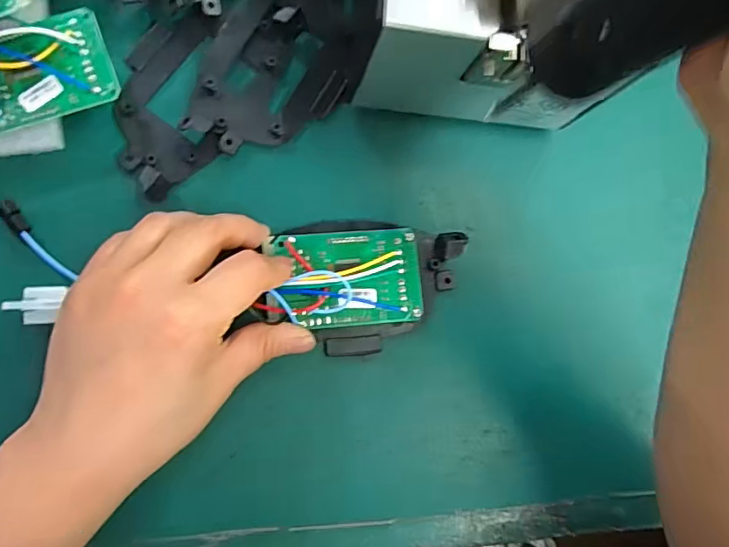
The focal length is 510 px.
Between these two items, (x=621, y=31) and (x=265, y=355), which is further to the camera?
(x=265, y=355)

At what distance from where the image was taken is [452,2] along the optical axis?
214 millimetres

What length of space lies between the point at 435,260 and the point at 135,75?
187 millimetres

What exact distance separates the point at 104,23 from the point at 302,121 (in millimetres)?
115

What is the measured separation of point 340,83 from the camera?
11.10 inches

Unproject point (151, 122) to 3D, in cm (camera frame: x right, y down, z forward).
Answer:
(-11.1, -7.9, 25.9)

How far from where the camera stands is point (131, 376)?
0.179 meters

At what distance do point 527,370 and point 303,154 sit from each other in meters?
0.170

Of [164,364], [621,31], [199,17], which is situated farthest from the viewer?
[199,17]

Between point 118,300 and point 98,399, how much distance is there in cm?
3.7

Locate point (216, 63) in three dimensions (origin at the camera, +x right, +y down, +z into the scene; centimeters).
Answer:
(-8.0, -11.2, 26.9)

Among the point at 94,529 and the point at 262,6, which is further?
the point at 262,6

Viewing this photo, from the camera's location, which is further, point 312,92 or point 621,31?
point 312,92

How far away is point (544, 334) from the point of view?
286 millimetres

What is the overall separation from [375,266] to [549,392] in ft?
0.387

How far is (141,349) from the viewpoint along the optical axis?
180 mm

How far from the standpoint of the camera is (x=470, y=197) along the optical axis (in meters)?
0.288

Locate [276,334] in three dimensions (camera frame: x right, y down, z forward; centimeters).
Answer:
(-4.3, 3.0, 24.3)

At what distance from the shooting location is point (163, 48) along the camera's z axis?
0.873ft

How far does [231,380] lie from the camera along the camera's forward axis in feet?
0.744

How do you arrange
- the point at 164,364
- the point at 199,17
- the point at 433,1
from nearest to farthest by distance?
the point at 164,364
the point at 433,1
the point at 199,17

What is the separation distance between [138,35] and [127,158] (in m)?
0.069

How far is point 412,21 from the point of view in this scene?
0.210 meters
